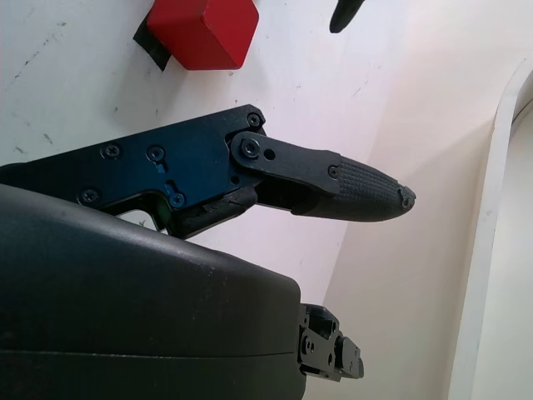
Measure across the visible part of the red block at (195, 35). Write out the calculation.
Actual span ≈ 6.3 cm
Opposite edges: (154, 35), (252, 35)
Span in the image = 252 - 154 = 98 px
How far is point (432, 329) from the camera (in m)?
0.68
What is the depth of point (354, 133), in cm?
59.9
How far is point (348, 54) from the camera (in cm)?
50.1
